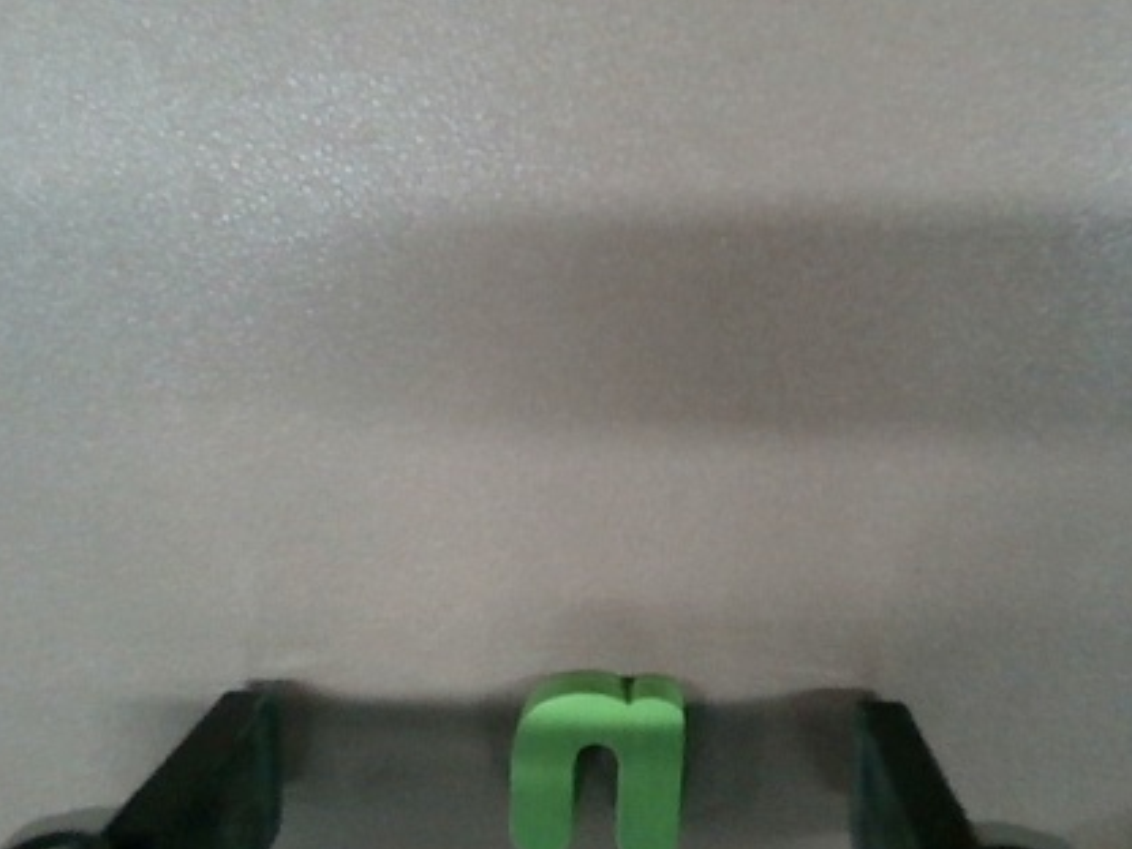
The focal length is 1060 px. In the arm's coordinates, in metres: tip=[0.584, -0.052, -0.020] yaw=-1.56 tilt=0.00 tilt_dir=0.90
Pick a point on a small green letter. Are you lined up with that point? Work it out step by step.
Small green letter: pixel (578, 711)
Spot straight below the gripper: (565, 756)
Gap right in the picture ≈ 0.003 m
Gap up in the picture ≈ 0.017 m
Picture right, in the arm's axes = (cos(yaw), sin(yaw)) = (cos(-1.56), sin(-1.56)) = (0.011, -1.000)
Picture up, in the arm's axes = (-sin(yaw), cos(yaw)) = (1.000, 0.011)
Move = gap right × picture right + gap up × picture up = 0.003 × (0.011, -1.000) + 0.017 × (1.000, 0.011) = (0.017, -0.003) m
Target = tip + move = (0.584, -0.052) + (0.017, -0.003) = (0.601, -0.055) m
Length of the move = √(0.017² + (-0.003)²) = 0.017 m
Lined up (within 0.02 m)? 0.017 < 0.02, so yes
